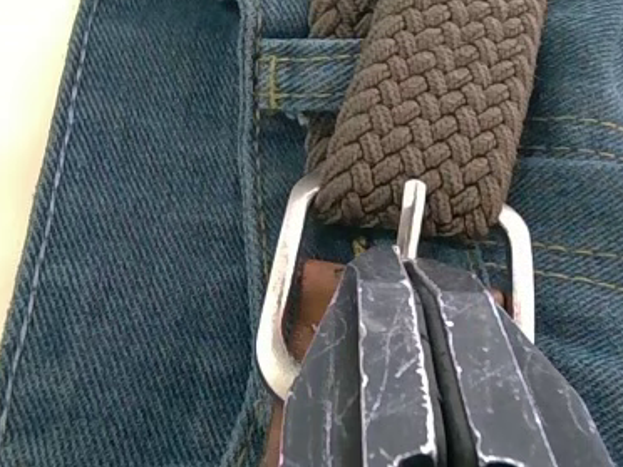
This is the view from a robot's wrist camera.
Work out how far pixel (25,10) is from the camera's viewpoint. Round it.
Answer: Looks like 14 cm.
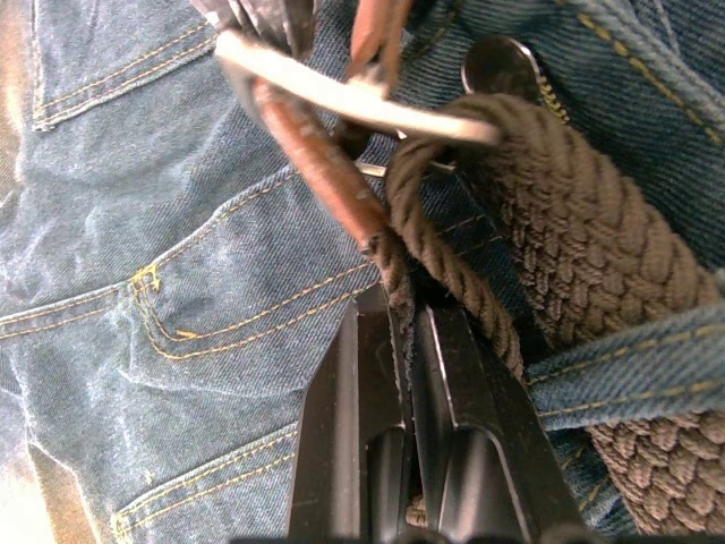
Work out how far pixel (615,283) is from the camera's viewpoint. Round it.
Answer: Looks like 6 cm.
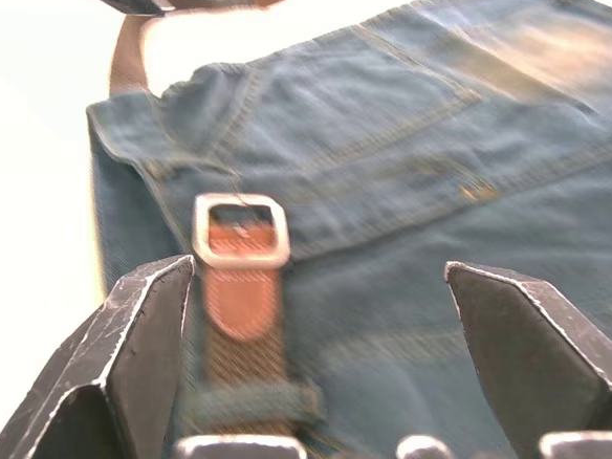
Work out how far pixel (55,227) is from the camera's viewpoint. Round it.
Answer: Looks like 23 cm.
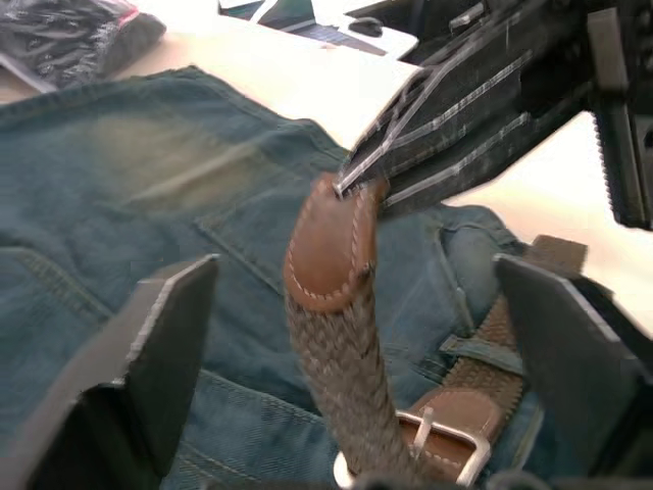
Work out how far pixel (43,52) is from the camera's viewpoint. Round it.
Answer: Looks like 36 cm.
